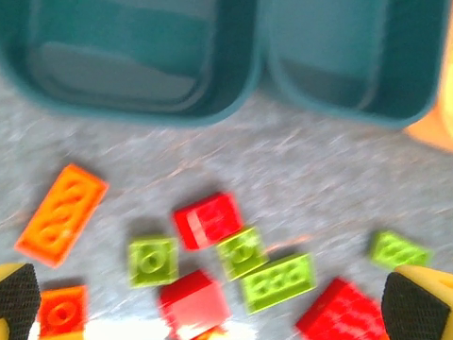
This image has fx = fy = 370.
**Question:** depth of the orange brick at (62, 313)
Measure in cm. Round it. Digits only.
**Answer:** 25

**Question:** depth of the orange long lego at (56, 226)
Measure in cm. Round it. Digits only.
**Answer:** 26

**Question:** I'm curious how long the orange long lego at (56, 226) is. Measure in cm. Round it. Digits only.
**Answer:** 7

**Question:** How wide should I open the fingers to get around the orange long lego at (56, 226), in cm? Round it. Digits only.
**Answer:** 3

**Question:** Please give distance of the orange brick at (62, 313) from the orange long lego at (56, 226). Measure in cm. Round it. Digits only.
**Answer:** 6

